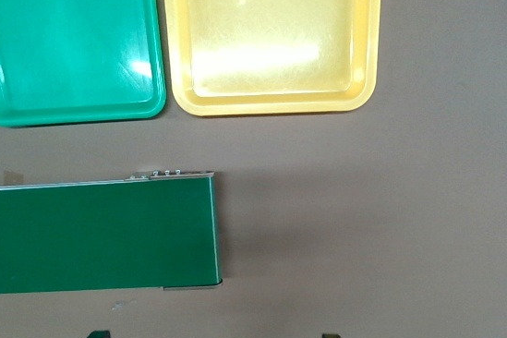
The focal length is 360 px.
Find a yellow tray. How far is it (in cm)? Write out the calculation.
Position in the image: (254, 51)
Opposite edges: (170, 52), (376, 52)
Size in pixels = 376 − 170 = 206 px
True size ≈ 26.3 cm
Distance = focal length × true size / size in pixels = 360 × 26.3 / 206 = 46.0 cm
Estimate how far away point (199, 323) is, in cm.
59.3
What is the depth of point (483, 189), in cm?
52.5
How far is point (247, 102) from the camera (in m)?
0.478
